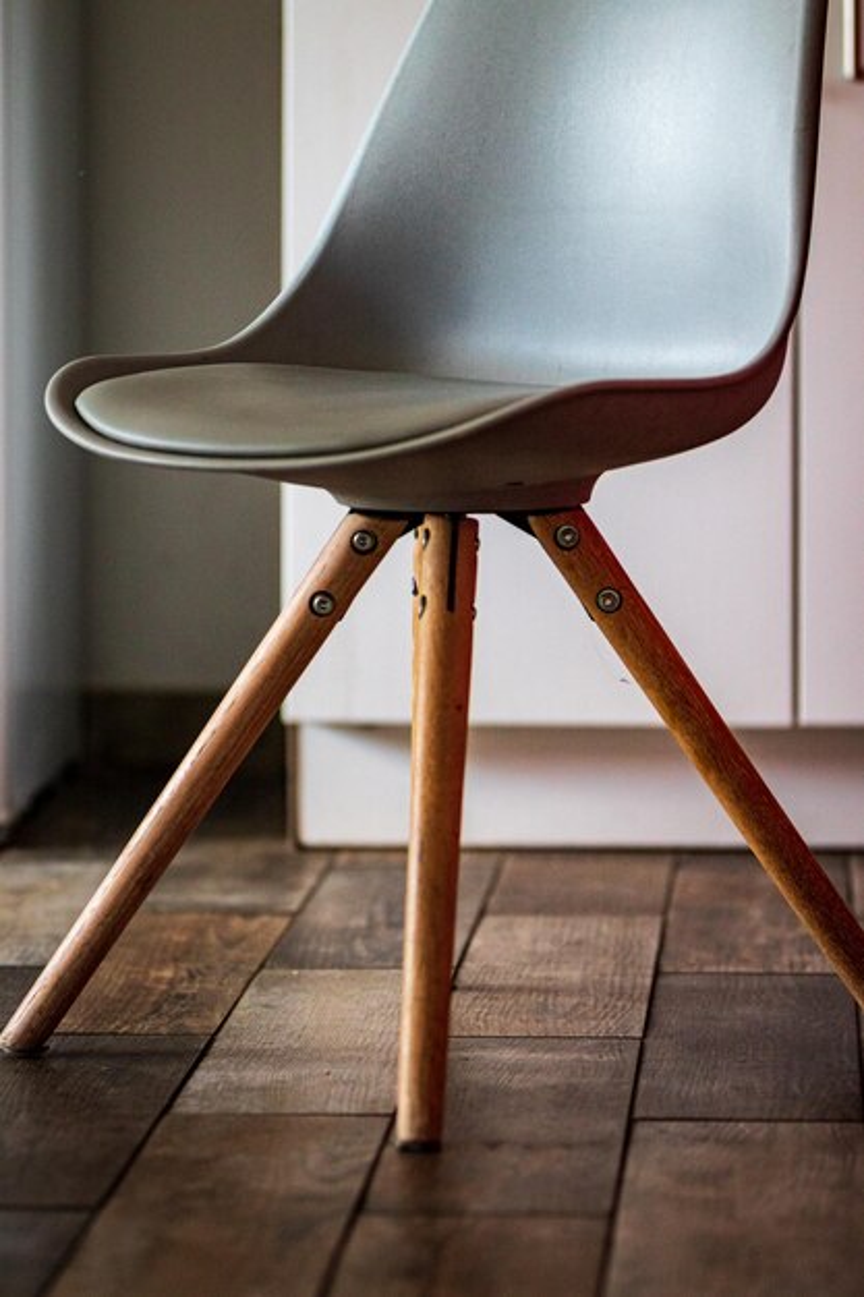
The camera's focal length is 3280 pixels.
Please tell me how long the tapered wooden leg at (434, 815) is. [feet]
1.2 ft
